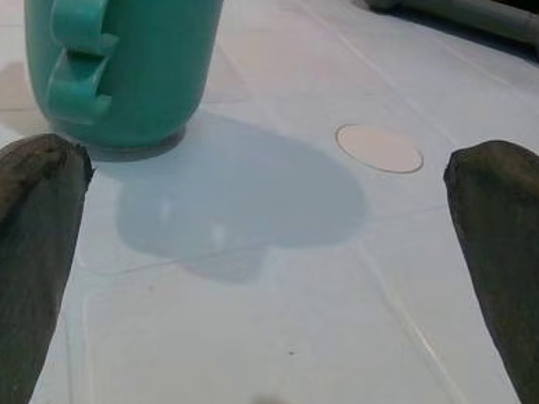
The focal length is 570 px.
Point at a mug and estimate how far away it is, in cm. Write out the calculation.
Position in the image: (128, 16)
Endpoints: (23, 1), (213, 42)
Apparent size = sqrt((213 - 23)**2 + (42 - 1)**2) = 194 px
Actual size ~ 7.3 cm
Depth = focal length * actual size / apparent size = 570 * 7.3 / 194 = 21.4 cm
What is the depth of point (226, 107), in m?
0.30
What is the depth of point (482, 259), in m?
0.09
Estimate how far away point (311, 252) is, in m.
0.22
